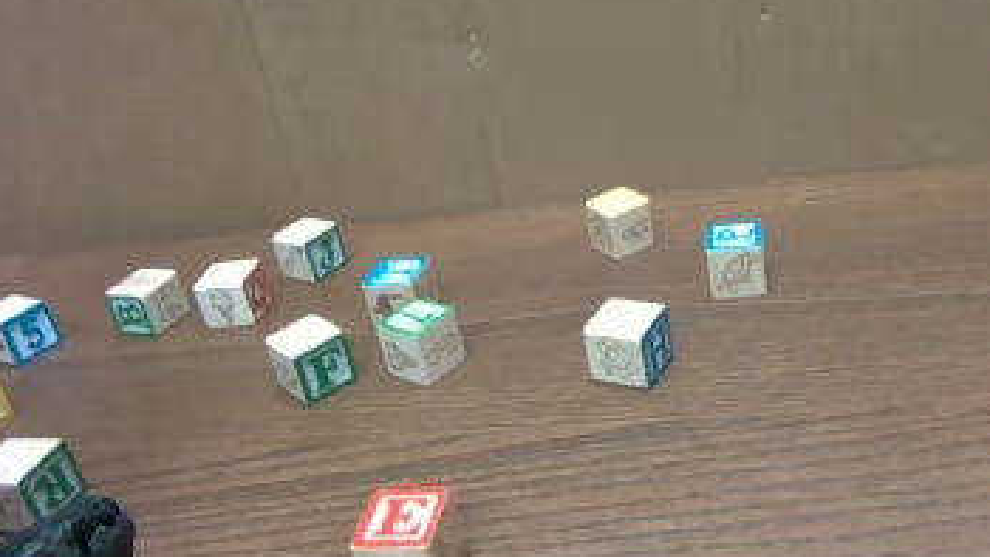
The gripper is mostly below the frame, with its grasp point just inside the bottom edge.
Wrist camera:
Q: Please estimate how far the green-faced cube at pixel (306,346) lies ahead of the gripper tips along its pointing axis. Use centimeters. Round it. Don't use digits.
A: Thirty-one centimetres.
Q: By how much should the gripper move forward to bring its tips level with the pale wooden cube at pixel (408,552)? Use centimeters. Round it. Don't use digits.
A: Seventeen centimetres.
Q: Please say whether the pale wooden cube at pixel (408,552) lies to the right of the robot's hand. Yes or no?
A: No.
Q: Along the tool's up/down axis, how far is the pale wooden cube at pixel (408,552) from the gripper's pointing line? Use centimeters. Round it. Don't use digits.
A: Down seventeen centimetres.
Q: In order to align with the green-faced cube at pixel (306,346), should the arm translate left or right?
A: Left.
